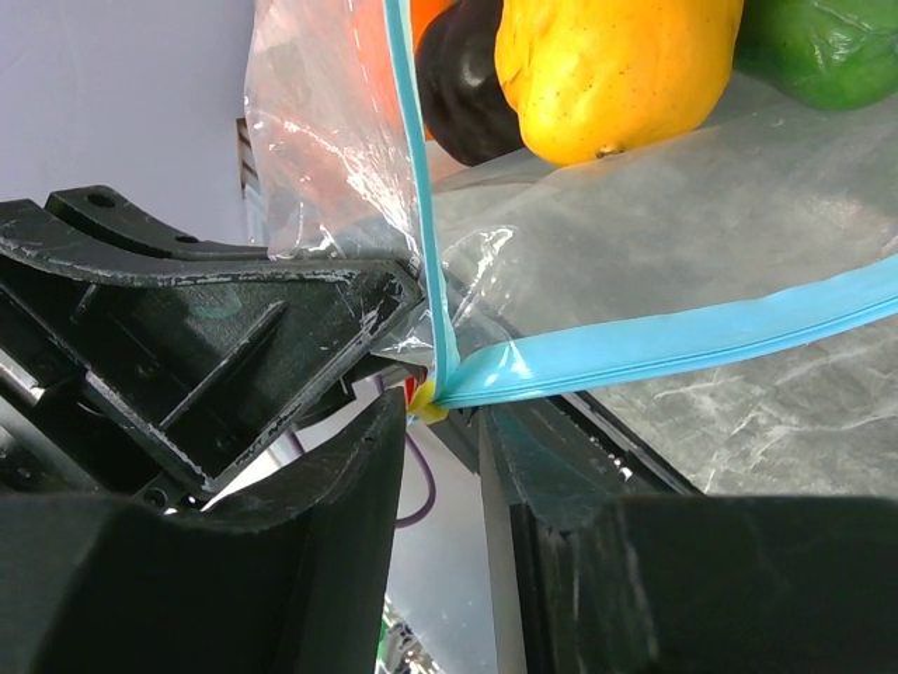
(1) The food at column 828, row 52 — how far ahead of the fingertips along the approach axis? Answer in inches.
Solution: Roughly 2.9 inches.
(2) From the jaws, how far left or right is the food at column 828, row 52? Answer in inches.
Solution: Right 4.1 inches.
